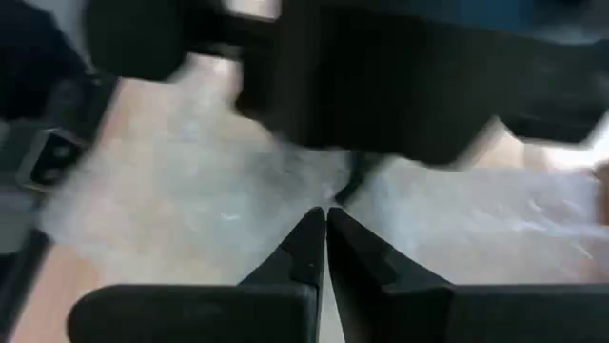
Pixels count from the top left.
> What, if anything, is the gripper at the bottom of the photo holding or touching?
Its tips are near a thin dark piece over the whitish sheet, but it's unclear whether they are touching anything.
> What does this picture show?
A blurry close-up shows dark gripper parts at the bottom, a crumpled translucent whitish sheet on a tan surface, and a large out-of-focus black object overhead.
> How far back from the lens is the spot at pixel (443, 262) (mm)? Number only.
254
